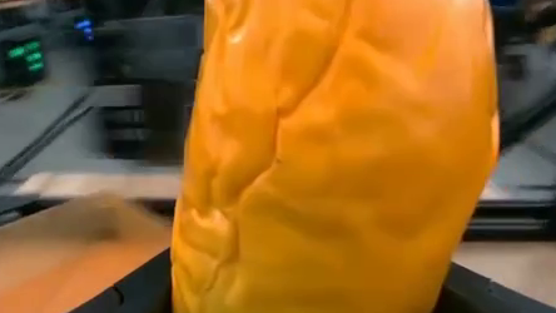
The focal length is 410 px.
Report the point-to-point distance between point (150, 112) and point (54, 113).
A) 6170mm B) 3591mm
B
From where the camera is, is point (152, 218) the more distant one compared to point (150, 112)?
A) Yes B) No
A
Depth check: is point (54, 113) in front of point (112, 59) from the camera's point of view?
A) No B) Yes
A
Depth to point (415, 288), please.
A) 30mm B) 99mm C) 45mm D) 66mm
D
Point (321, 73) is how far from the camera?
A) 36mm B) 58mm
B
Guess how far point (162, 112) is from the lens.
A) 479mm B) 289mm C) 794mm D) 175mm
D
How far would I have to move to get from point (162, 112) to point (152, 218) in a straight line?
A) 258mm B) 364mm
A
